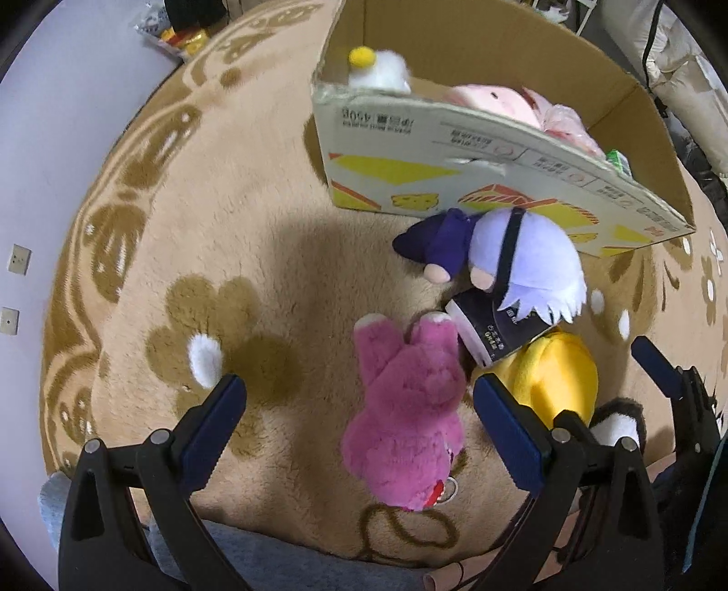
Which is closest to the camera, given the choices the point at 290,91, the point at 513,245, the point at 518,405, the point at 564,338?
the point at 518,405

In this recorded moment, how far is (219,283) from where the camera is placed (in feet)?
0.567

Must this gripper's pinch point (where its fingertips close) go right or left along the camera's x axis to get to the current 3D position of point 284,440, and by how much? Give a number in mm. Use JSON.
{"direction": "left", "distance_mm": 48}

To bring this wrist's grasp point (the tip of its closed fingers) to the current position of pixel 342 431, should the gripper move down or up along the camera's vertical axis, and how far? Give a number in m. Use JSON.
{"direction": "down", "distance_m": 0.049}

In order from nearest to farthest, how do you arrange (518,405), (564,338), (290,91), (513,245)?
(518,405) < (513,245) < (564,338) < (290,91)

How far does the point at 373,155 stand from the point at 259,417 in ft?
0.524

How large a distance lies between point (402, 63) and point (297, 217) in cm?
13.1

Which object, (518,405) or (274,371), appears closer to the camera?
(518,405)

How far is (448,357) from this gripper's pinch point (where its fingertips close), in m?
0.046

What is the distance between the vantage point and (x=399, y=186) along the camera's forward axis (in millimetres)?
136

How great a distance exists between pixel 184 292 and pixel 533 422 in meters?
0.209

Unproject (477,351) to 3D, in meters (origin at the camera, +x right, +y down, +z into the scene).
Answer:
(0.064, 0.030, 0.143)

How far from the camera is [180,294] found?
0.556 feet

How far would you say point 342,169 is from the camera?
125mm

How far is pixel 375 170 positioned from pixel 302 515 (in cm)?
21.7

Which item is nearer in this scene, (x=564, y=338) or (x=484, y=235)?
(x=484, y=235)

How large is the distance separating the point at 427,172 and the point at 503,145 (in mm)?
40

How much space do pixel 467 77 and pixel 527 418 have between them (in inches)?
9.81

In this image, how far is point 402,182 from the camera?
13.1 cm

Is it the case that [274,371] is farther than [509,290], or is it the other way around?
[274,371]

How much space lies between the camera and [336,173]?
13.1 cm

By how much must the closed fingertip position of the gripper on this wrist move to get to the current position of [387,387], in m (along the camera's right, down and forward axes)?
(0.014, 0.011, 0.005)

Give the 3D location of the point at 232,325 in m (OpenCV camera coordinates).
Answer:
(-0.082, 0.018, 0.167)

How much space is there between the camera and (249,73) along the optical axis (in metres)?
0.197

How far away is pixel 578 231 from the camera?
143 mm

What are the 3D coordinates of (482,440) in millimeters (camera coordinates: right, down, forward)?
(84, 98, 161)

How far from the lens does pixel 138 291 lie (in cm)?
17.1
